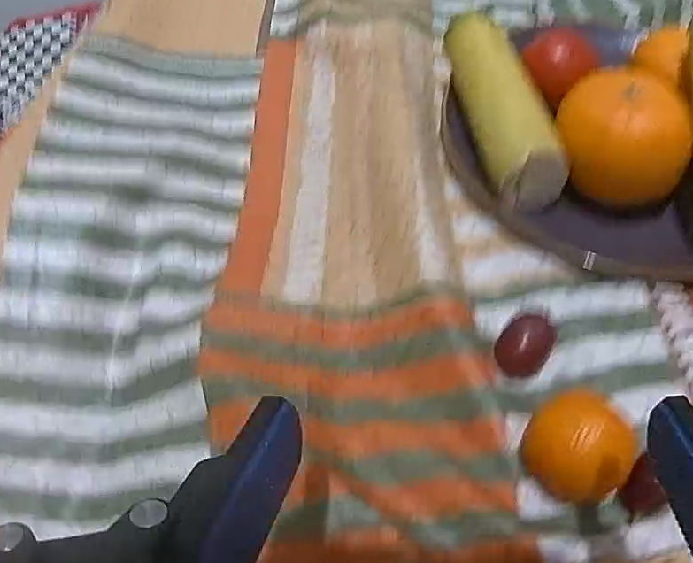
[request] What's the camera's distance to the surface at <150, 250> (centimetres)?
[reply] ~24.3 cm
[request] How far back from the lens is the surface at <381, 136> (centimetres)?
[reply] ~25.1 cm
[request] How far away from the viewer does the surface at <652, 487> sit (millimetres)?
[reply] ~144 mm
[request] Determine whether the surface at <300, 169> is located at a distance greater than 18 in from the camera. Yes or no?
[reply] No
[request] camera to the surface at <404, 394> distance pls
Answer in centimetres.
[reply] ~19.5 cm
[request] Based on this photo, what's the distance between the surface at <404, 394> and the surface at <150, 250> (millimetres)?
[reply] ~135 mm
